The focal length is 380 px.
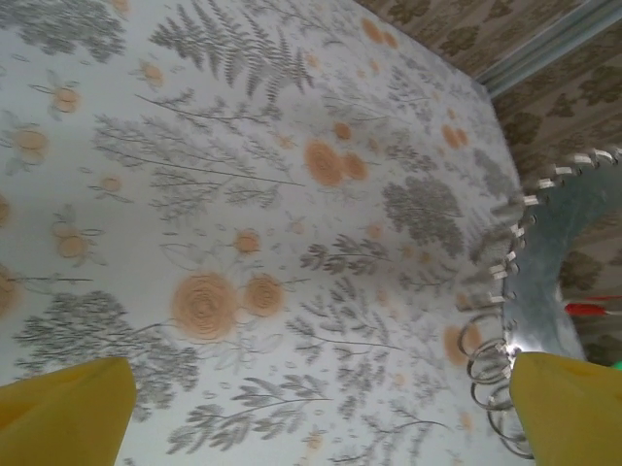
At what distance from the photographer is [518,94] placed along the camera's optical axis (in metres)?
0.74

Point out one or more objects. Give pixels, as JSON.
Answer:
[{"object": "keyring", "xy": [536, 254]}]

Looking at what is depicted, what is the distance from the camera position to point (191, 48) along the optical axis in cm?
29.1

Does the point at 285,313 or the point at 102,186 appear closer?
the point at 102,186

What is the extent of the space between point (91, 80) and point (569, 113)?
0.74 metres

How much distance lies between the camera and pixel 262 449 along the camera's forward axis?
21.9 centimetres

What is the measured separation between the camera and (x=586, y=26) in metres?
0.64

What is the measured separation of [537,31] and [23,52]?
772 mm

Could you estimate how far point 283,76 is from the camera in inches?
13.75

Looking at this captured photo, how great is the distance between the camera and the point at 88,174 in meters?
0.21

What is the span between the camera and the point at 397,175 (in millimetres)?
415

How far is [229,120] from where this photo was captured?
0.29 meters

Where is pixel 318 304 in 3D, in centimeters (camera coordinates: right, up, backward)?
(0.3, -5.3, -28.2)

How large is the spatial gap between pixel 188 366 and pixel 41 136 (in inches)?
5.81

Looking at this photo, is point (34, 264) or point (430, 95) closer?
point (34, 264)

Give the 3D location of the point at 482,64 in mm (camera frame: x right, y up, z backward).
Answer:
(327, 329, -730)

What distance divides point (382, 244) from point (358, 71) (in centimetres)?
21.6

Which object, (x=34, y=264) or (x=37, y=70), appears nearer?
(x=34, y=264)
